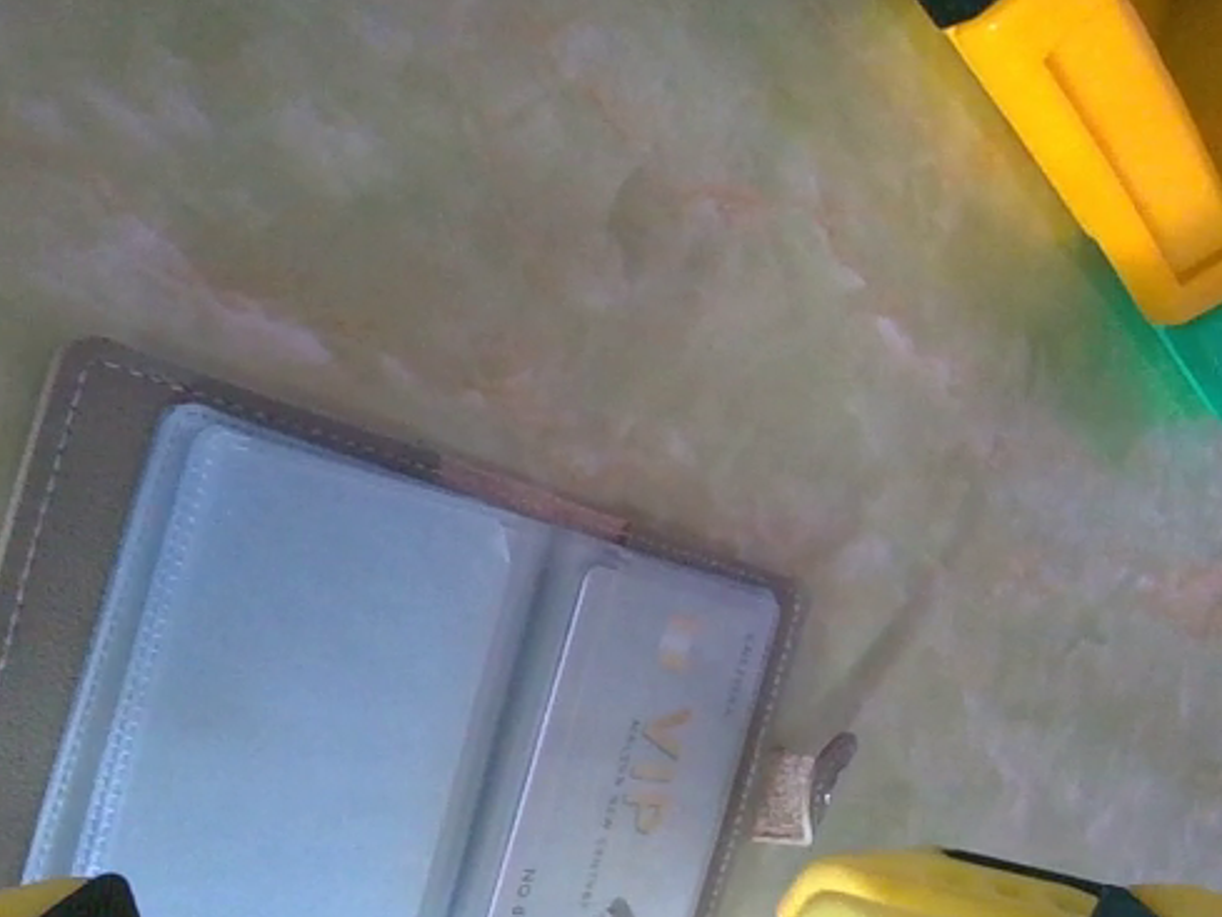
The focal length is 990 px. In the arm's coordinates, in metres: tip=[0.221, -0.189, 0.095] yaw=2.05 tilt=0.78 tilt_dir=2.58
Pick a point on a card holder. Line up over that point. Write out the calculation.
Card holder: pixel (406, 738)
Going straight down, the gripper lands at: (311, 704)
Gap right in the image ≈ 0.016 m
Gap up in the image ≈ -0.008 m
Image right, in the arm's axes = (cos(yaw), sin(yaw)) = (cos(2.05), sin(2.05)) = (-0.461, 0.887)
Image up, in the arm's axes = (-sin(yaw), cos(yaw)) = (-0.887, -0.461)
Move = gap right * image right + gap up * image up = 0.016 * (-0.461, 0.887) + (-0.008) * (-0.887, -0.461) = (0.000, 0.018) m
Target = tip + move = (0.221, -0.189) + (0.000, 0.018) = (0.221, -0.171) m
Length of the move = sqrt(0.000^2 + 0.018^2) = 0.018 m
Lined up before the move (within 0.02 m)? 0.018 < 0.02, so yes
